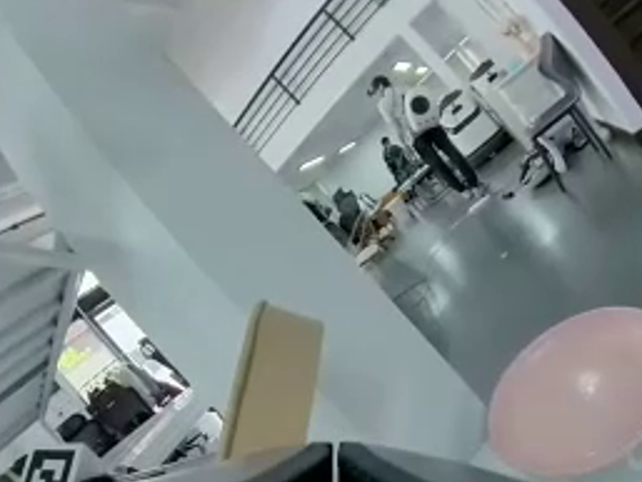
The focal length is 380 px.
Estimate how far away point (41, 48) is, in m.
0.416
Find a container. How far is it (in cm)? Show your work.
Position in the image: (271, 380)
Opposite edges: (236, 378), (315, 393)
Span in the image = √((315 − 236)² + (393 − 378)²) = 80 px
Real span ≈ 4.5 cm
Depth = focal length × real span / span in the image = 380 × 4.5 / 80 = 21.4 cm
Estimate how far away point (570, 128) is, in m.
2.773
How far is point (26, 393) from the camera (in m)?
1.179
